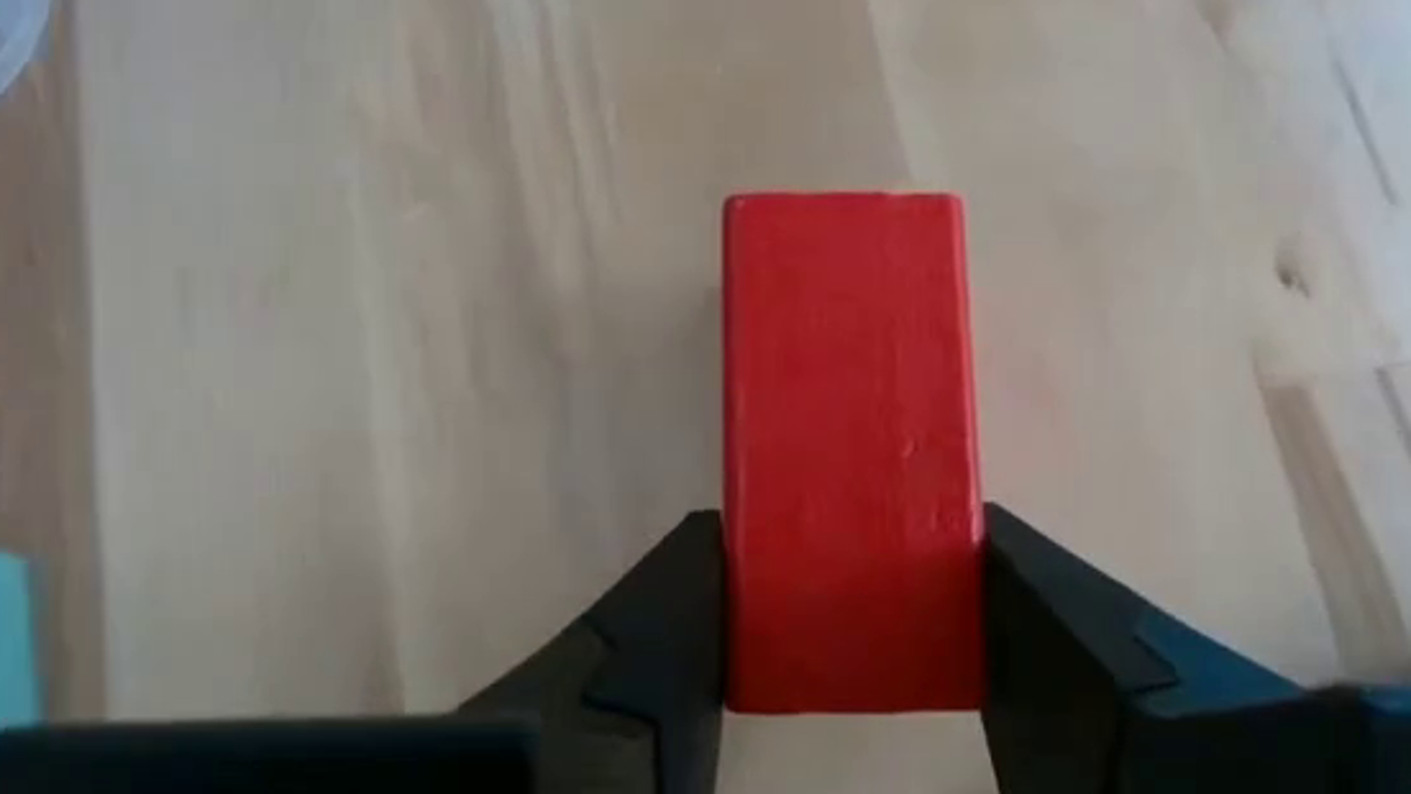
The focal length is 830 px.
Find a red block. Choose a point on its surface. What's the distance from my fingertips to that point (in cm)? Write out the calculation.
Where the fingertips would meet: pixel (843, 544), depth ≈ 10.9 cm
Red block: pixel (851, 449), depth ≈ 9.5 cm
Ahead = object depth - fingertip depth = 9.5 - 10.9 = -1.4 cm
Right of the fingertips ≈ 0.0 cm
Down from the fingertips ≈ -1.3 cm
Distance = √(ahead² + right² + down²) = √((-1.4)² + 0.0² + (-1.3)²) = 1.9 cm
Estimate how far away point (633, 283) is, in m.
0.133
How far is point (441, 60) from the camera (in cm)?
14.1
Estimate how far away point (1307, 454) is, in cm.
12.4
